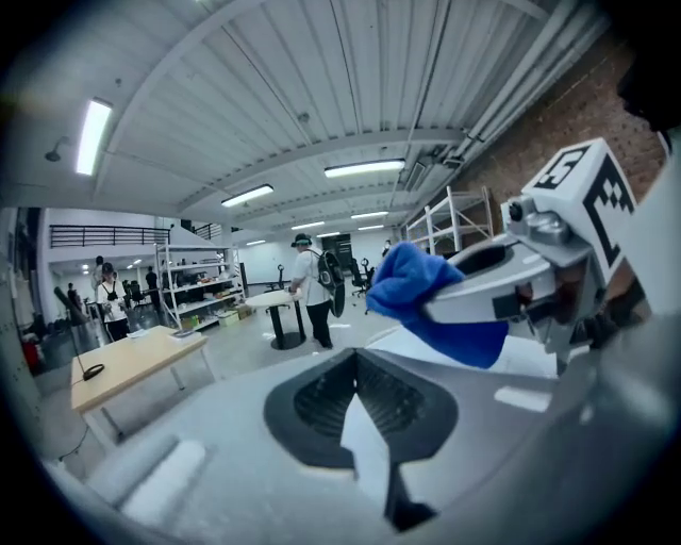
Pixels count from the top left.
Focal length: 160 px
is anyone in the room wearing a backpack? Yes, a standing person is.
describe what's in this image A fisheye view of a large white-ceilinged workspace with a gripper holding a blue cloth up close, and people, tables and metal shelving in the background.
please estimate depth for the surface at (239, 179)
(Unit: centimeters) 211 cm
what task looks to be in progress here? A gripper seems to be handling a piece of fabric.
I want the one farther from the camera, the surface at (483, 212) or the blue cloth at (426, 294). The surface at (483, 212)
